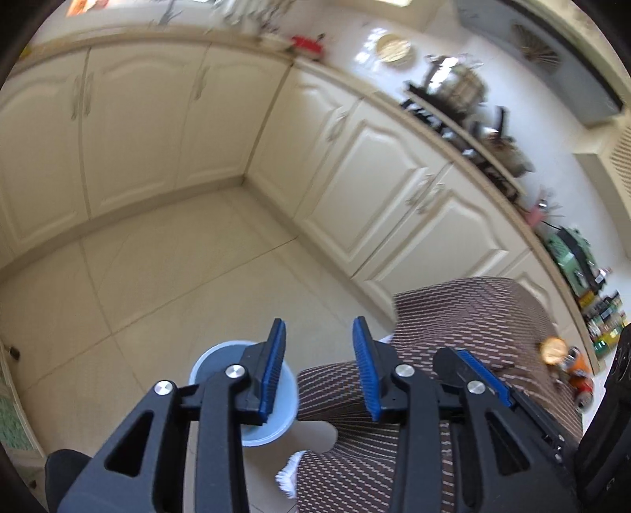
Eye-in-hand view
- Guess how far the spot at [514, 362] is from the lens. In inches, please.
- about 7.0 inches
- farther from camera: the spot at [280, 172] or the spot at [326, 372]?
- the spot at [280, 172]
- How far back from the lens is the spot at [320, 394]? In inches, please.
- about 16.2 inches
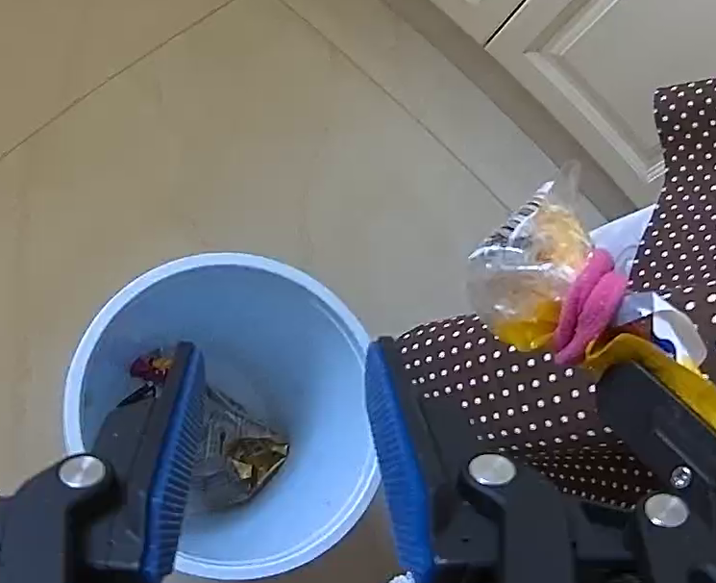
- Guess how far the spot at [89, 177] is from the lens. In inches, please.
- about 26.4 inches
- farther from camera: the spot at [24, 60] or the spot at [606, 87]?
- the spot at [606, 87]
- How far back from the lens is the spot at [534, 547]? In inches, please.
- about 2.7 inches
